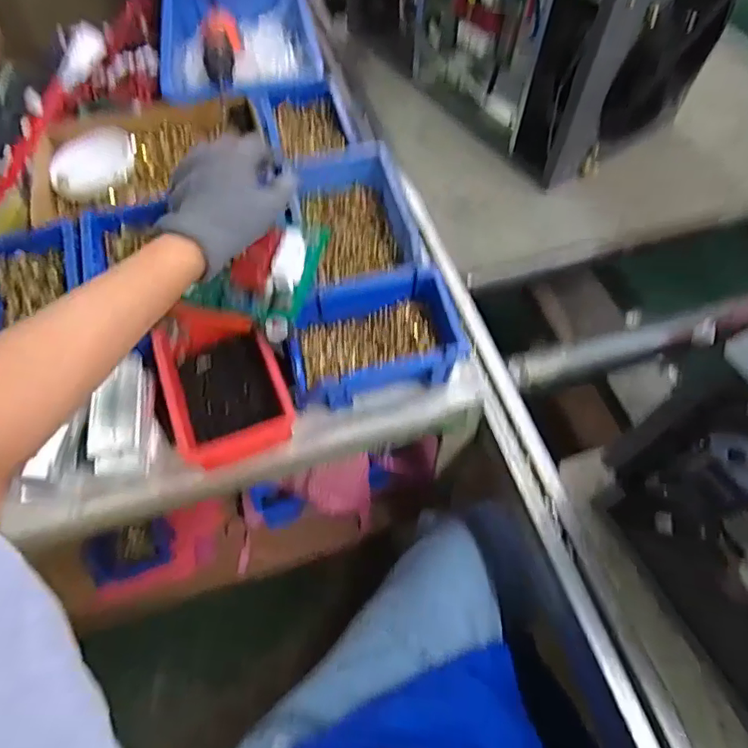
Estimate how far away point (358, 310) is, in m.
0.47
